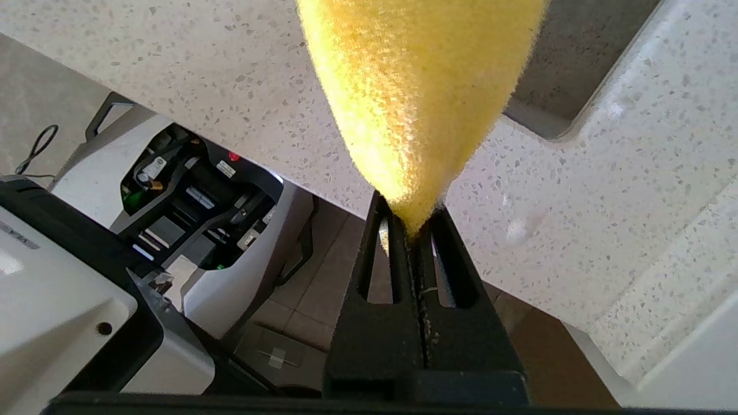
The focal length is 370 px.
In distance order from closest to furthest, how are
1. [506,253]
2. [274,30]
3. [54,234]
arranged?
[274,30] < [506,253] < [54,234]

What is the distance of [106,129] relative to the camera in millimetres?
920

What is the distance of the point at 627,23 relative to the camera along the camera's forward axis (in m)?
0.23

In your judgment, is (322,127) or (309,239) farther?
(309,239)

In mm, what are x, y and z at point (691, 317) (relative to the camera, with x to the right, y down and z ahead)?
(197, 68, 223)

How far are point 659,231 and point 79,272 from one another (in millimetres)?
434

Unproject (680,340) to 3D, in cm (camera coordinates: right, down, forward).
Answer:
(19.4, 8.4, 22.7)

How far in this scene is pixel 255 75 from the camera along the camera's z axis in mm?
224

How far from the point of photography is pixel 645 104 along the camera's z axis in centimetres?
22.0

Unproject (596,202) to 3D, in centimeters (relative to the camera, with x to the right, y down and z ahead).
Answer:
(15.0, -0.2, 24.2)

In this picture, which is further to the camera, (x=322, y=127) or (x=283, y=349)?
(x=283, y=349)

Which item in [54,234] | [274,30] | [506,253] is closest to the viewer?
[274,30]

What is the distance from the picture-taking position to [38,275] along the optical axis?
25.9 centimetres

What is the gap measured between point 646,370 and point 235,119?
1.011ft

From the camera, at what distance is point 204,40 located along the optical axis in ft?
0.72

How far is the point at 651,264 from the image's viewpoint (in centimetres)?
25.5

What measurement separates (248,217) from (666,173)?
0.90 meters

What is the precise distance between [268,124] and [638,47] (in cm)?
22.7

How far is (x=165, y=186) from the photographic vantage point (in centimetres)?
90.3

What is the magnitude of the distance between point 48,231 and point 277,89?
254mm

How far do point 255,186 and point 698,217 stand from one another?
2.922 feet

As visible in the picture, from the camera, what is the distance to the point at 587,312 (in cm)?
27.1

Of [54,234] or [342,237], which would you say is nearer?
[54,234]
